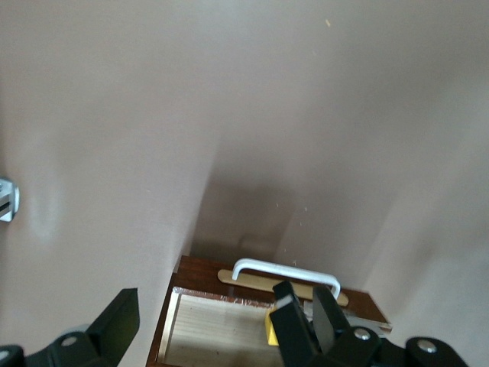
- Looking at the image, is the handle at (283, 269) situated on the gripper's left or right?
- right
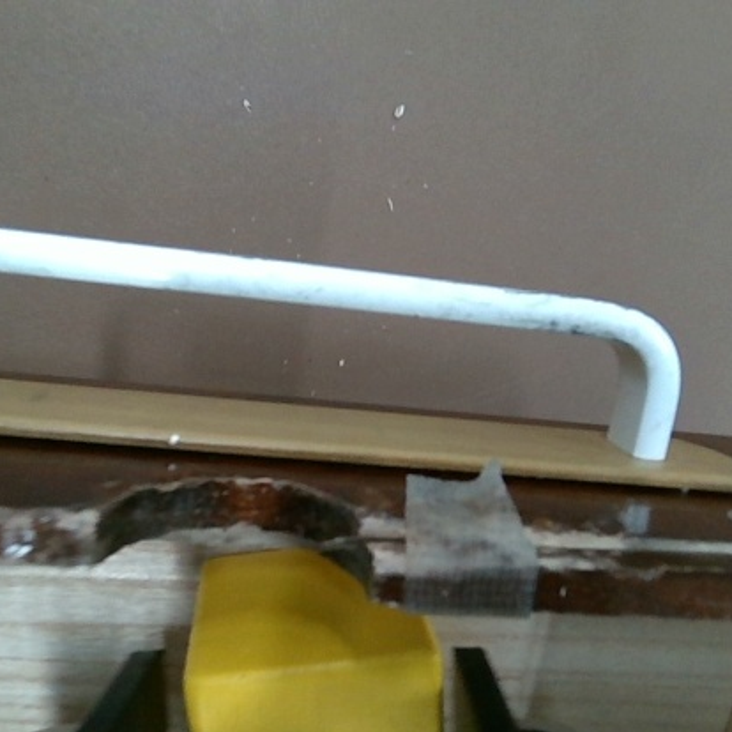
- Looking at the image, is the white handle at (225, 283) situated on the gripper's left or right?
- left
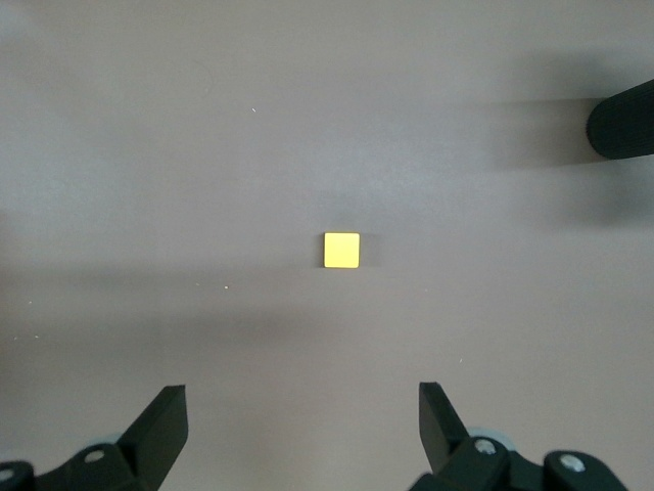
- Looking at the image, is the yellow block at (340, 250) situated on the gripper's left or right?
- right
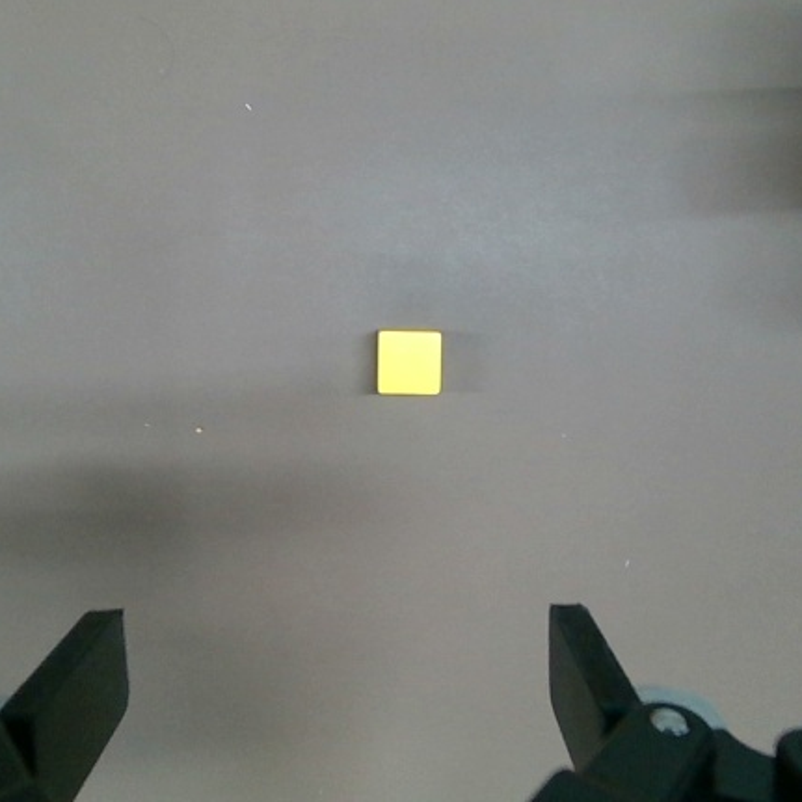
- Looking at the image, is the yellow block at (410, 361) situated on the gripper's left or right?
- right
